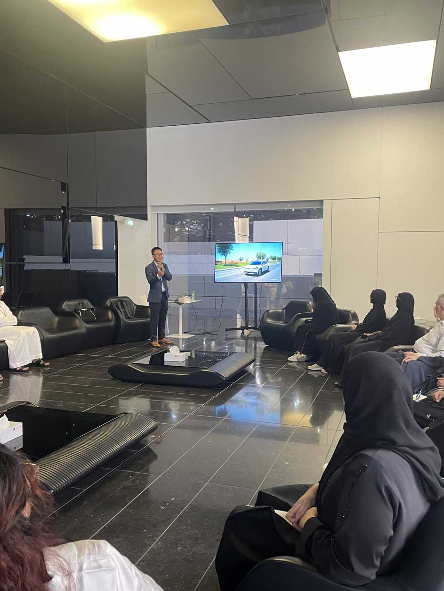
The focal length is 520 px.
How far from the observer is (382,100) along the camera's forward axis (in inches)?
359

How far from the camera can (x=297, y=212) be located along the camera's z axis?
412 inches

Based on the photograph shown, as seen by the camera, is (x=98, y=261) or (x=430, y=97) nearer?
(x=430, y=97)

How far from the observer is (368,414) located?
1757 mm

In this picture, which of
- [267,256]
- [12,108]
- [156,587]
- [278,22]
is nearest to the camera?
[156,587]

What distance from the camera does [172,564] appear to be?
8.50 ft

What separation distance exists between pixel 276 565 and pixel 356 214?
8.81m

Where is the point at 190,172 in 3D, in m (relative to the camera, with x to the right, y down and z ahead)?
(-0.66, -2.60, 10.91)

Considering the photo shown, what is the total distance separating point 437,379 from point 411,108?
6437mm

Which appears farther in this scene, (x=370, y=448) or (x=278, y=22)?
(x=278, y=22)

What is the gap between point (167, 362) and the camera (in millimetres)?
6750

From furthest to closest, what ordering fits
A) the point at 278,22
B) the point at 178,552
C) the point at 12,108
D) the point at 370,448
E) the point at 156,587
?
the point at 12,108 > the point at 278,22 > the point at 178,552 > the point at 370,448 > the point at 156,587

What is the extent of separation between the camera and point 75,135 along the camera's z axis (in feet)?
31.1

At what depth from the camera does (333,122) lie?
983 cm

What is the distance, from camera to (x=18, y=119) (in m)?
8.40

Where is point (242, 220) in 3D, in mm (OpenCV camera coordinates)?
(436, -1599, 10958)

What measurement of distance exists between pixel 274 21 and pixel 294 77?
2.05 m

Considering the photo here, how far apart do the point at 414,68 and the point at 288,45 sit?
70.4 inches

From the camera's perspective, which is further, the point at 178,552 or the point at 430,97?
the point at 430,97

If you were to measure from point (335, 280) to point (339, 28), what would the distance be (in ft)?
15.8

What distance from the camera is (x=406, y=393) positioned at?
181cm

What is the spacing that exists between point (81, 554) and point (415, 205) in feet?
30.7

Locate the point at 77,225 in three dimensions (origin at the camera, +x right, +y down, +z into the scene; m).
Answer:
(-2.77, -1.33, 9.93)
